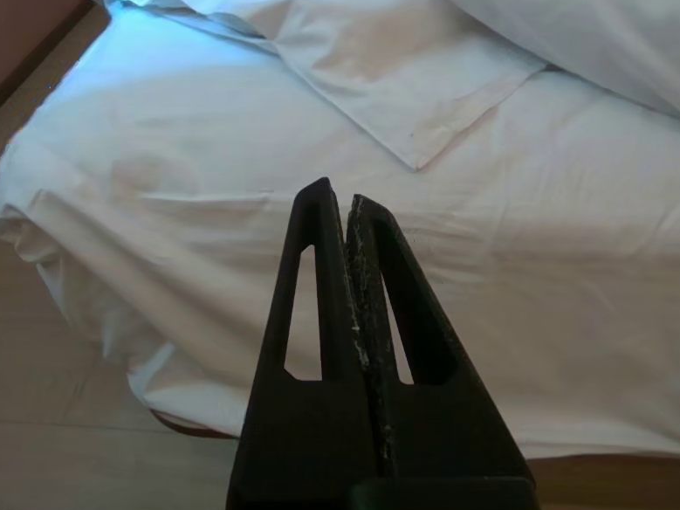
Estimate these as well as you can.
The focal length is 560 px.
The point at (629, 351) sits 47 cm from the camera.
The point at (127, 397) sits 91 cm from the camera.
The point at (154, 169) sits 44 cm from the camera.
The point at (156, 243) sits 44 cm from the camera.
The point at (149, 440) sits 86 cm from the camera.
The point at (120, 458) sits 84 cm from the camera.
